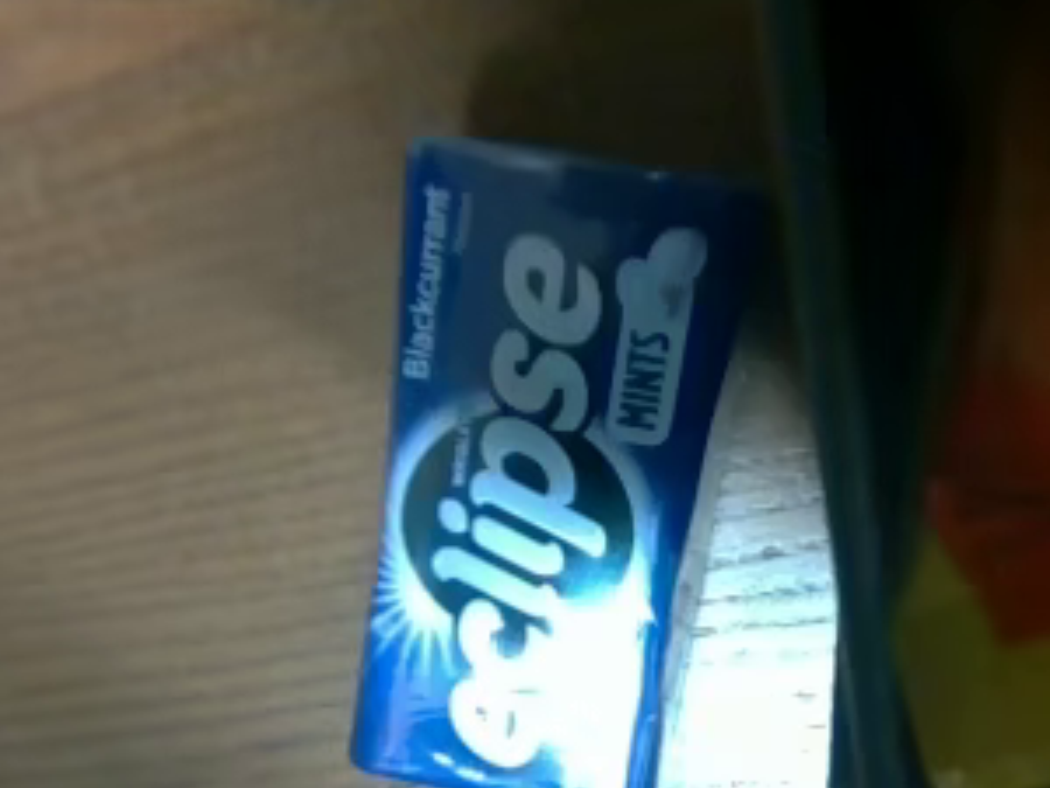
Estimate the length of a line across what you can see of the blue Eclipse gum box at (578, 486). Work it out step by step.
Physical span ~ 3.4 cm
Edges: (389, 454), (693, 506)
Span in the image = sqrt((693 - 389)**2 + (506 - 454)**2) = 308 px
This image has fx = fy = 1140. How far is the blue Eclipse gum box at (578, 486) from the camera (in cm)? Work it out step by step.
Distance from the camera = focal length * physical span / span in the image = 1140 * 3.4 / 308 = 12.6 cm
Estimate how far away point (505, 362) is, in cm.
12.2
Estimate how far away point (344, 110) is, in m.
0.144
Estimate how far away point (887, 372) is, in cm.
6.8
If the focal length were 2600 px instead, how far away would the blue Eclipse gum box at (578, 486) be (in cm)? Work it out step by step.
Distance from the camera = focal length * physical span / span in the image = 2600 * 3.4 / 308 = 28.7 cm
